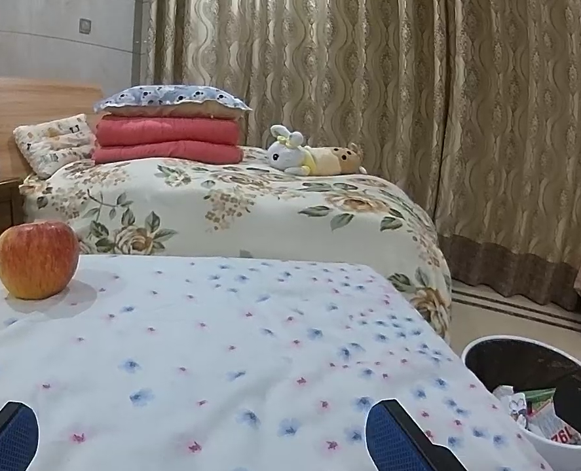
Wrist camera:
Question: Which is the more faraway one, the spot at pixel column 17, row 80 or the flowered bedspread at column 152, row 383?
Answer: spot at pixel column 17, row 80

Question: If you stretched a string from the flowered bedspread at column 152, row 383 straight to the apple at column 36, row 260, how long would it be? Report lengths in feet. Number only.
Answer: 0.6

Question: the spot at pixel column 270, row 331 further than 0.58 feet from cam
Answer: yes

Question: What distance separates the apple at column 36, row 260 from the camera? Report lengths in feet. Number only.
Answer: 1.1

